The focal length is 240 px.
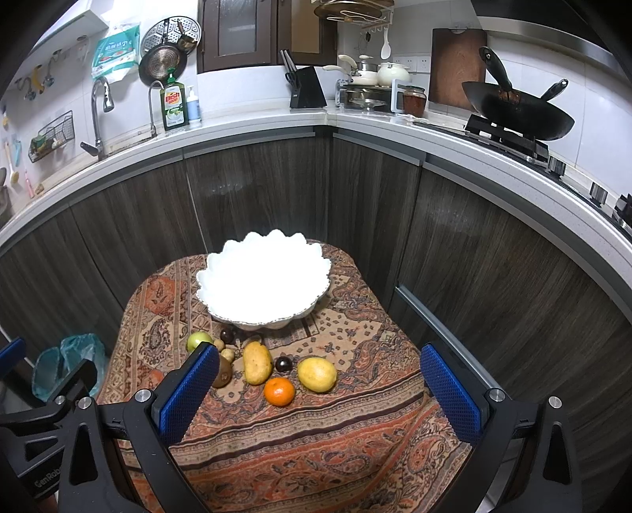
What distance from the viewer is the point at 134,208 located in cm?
53.0

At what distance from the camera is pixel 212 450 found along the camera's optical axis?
10.45 inches

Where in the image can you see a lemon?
[317,374]

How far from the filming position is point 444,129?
1.353 feet

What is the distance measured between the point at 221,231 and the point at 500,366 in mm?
831

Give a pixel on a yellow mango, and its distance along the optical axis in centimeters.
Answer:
(257,362), 36.8 centimeters

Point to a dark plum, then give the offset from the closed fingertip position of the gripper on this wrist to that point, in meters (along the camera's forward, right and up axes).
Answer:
(283, 363), offset (0.255, -0.061, -0.116)

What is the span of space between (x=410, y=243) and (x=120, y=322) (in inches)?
40.46

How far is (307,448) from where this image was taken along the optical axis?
0.282 metres

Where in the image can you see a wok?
(518, 114)

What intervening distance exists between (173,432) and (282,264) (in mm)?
530

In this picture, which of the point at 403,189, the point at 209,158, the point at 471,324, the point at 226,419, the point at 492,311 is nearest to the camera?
the point at 226,419

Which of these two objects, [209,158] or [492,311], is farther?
[209,158]

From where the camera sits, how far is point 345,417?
32.4cm

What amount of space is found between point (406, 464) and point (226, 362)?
1.055 feet

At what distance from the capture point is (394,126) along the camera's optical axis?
42.4 centimetres

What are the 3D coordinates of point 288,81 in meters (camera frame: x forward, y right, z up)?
(0.910, -0.150, 0.921)

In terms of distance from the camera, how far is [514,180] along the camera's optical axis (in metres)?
0.248

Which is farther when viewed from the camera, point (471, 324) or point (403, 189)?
point (403, 189)

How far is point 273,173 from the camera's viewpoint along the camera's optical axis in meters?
0.691

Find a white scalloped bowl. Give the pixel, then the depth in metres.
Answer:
[263, 286], 0.541 metres

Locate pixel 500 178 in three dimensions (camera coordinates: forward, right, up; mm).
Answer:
(270, 268, 139)
